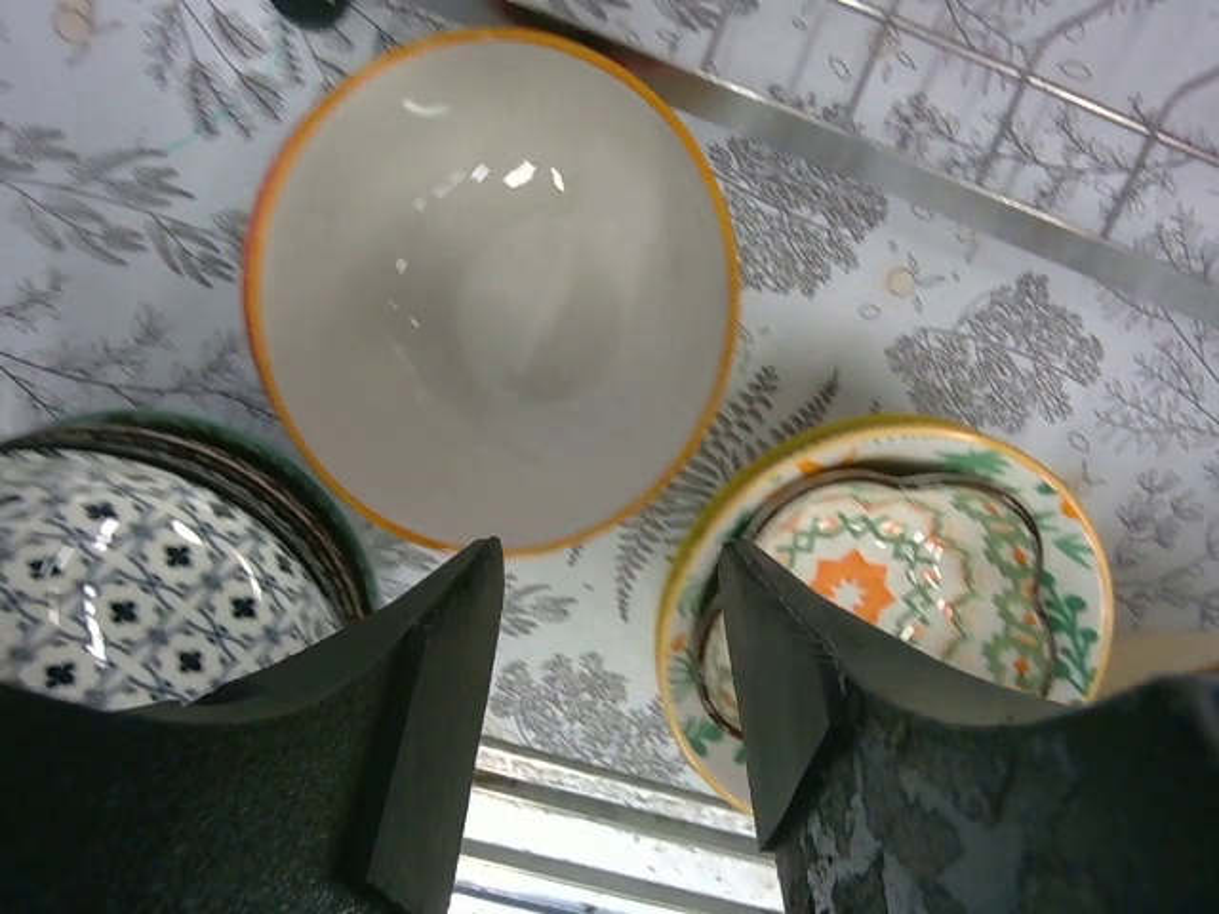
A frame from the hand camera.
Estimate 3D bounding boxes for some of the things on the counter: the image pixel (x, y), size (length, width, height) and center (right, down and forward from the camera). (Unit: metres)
- white bowl: [492, 286]; [0.116, 0.111, 0.066]; [-0.028, -0.039, 0.203] m

